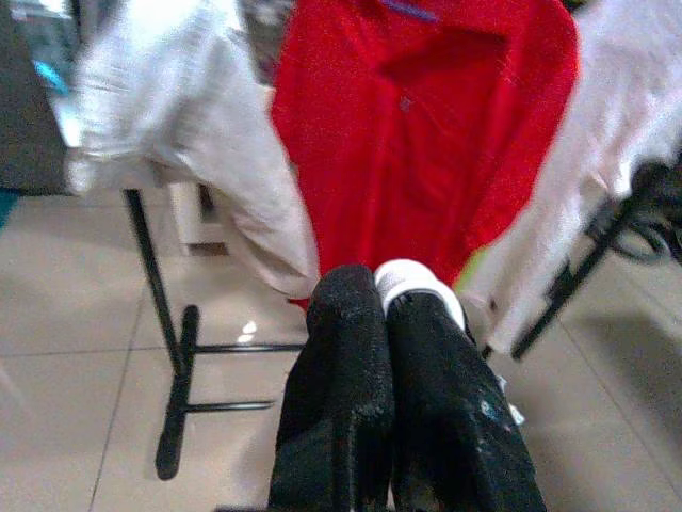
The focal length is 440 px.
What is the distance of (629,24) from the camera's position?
1.537ft

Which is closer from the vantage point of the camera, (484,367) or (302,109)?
(484,367)

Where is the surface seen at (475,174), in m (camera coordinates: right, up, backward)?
(0.154, 0.100, -0.511)

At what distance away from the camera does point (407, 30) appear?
19.21 inches

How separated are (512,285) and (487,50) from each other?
40.3 cm

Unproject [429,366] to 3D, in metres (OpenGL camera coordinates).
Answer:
(0.012, -0.016, -0.064)

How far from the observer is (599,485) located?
2.789 ft

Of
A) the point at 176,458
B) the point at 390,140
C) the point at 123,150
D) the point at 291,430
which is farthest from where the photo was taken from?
the point at 176,458

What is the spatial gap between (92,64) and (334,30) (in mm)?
306

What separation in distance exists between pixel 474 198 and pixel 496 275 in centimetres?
25.7

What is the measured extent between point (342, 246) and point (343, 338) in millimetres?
613

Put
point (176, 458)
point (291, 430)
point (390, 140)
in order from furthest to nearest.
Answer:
point (176, 458)
point (390, 140)
point (291, 430)

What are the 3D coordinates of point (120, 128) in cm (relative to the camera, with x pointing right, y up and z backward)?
(-20.6, 11.9, -38.7)

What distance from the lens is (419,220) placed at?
59.3 cm

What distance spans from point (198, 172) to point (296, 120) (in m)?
0.226

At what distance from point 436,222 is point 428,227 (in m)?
0.016

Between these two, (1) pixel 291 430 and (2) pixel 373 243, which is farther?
(2) pixel 373 243

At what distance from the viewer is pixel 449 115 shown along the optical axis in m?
0.504

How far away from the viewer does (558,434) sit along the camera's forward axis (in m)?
0.918

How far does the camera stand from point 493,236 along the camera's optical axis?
1.774 feet

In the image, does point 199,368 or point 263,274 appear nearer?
point 263,274

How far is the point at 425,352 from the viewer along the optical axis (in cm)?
6.7

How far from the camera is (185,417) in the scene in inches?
33.16
